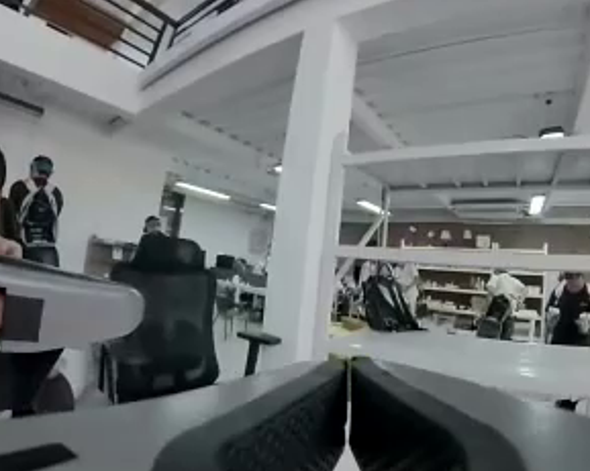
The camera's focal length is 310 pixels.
i need the depth for the spot at pixel 205,370
Report lengths in m.
Answer: 1.42
i need the depth for the spot at pixel 392,25
Report lengths in m.
Answer: 1.33
i need the depth for the spot at pixel 399,351
Report lengths in m.
Answer: 1.19
i need the depth for the spot at pixel 172,180
Report lengths in m.
Answer: 4.71
